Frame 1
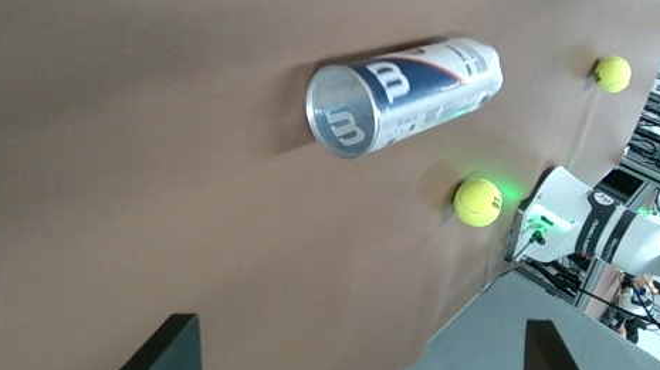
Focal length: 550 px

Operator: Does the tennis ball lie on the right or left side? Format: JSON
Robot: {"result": "right"}
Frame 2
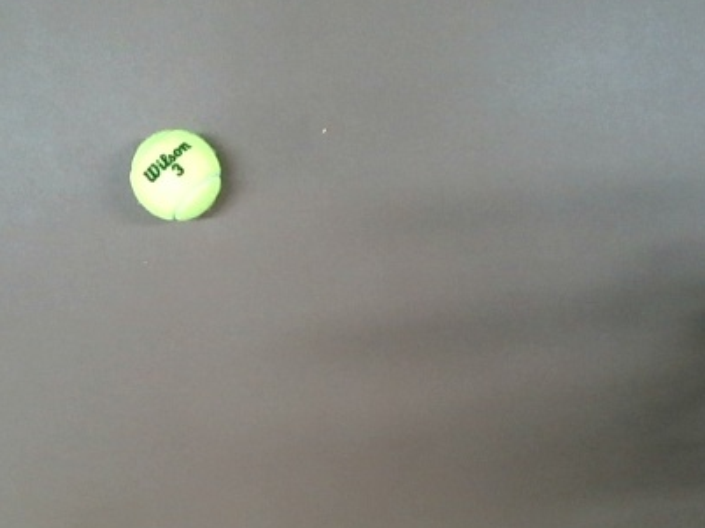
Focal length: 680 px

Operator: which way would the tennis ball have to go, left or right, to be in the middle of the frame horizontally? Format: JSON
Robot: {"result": "right"}
